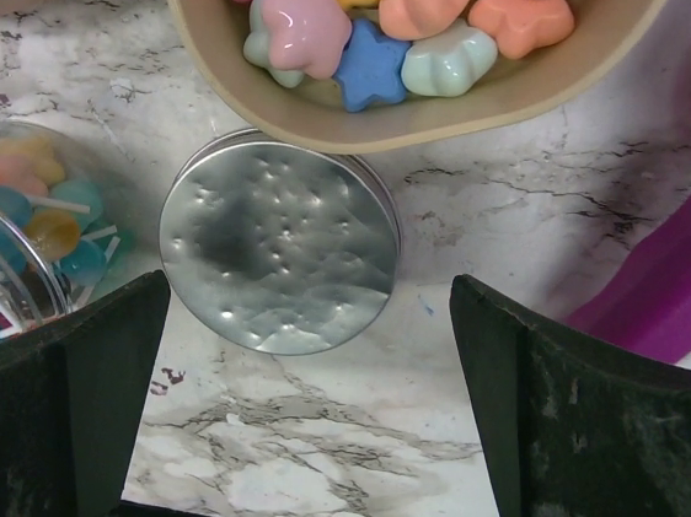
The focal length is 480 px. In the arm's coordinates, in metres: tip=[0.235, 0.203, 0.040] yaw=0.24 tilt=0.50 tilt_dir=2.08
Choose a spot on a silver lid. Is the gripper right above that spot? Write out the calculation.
Silver lid: at (282, 237)
Going straight down, the gripper lands at: (315, 265)
Gap right in the picture ≈ -0.011 m
Gap up in the picture ≈ 0.010 m
Picture right, in the arm's axes = (cos(yaw), sin(yaw)) = (cos(0.24), sin(0.24)) = (0.971, 0.238)
Picture up, in the arm's axes = (-sin(yaw), cos(yaw)) = (-0.238, 0.971)
Move = gap right × picture right + gap up × picture up = -0.011 × (0.971, 0.238) + 0.010 × (-0.238, 0.971) = (-0.013, 0.007) m
Target = tip + move = (0.235, 0.203) + (-0.013, 0.007) = (0.222, 0.210) m
Distance to move = √((-0.013)² + 0.007²) = 0.015 m
Lined up (within 0.02 m)? 0.015 < 0.02, so yes
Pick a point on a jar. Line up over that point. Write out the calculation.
Jar: at (31, 240)
Going straight down, the gripper lands at: (315, 265)
Gap right in the picture ≈ -0.076 m
Gap up in the picture ≈ 0.020 m
Picture right, in the arm's axes = (cos(yaw), sin(yaw)) = (cos(0.24), sin(0.24)) = (0.971, 0.238)
Picture up, in the arm's axes = (-sin(yaw), cos(yaw)) = (-0.238, 0.971)
Move = gap right × picture right + gap up × picture up = -0.076 × (0.971, 0.238) + 0.020 × (-0.238, 0.971) = (-0.079, 0.001) m
Target = tip + move = (0.235, 0.203) + (-0.079, 0.001) = (0.156, 0.204) m
Distance to move = √((-0.079)² + 0.001²) = 0.079 m
Lined up already (within 0.02 m)? 0.079 ≥ 0.02, so no
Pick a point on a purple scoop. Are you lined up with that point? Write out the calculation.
Purple scoop: at (654, 311)
Going straight down, the gripper lands at: (315, 265)
Gap right in the picture ≈ 0.096 m
Gap up in the picture ≈ 0.002 m
Picture right, in the arm's axes = (cos(yaw), sin(yaw)) = (cos(0.24), sin(0.24)) = (0.971, 0.238)
Picture up, in the arm's axes = (-sin(yaw), cos(yaw)) = (-0.238, 0.971)
Move = gap right × picture right + gap up × picture up = 0.096 × (0.971, 0.238) + 0.002 × (-0.238, 0.971) = (0.093, 0.025) m
Target = tip + move = (0.235, 0.203) + (0.093, 0.025) = (0.328, 0.228) m
Distance to move = √(0.093² + 0.025²) = 0.096 m
Lined up (within 0.02 m)? 0.096 ≥ 0.02, so no
